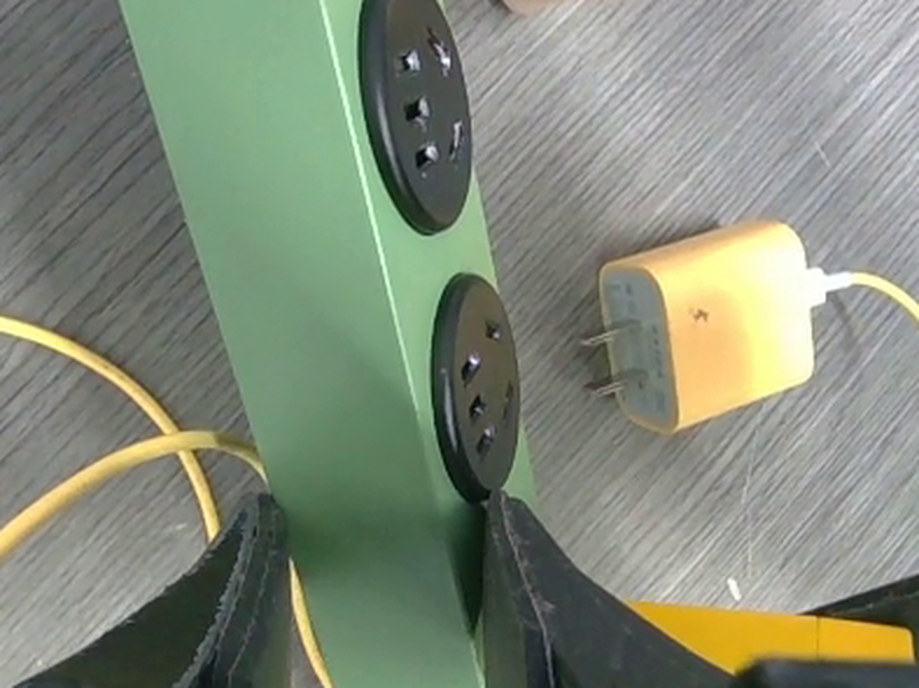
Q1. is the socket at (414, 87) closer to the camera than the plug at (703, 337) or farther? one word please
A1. closer

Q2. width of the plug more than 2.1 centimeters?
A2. yep

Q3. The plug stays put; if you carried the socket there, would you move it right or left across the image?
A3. right

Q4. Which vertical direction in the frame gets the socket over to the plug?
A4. down

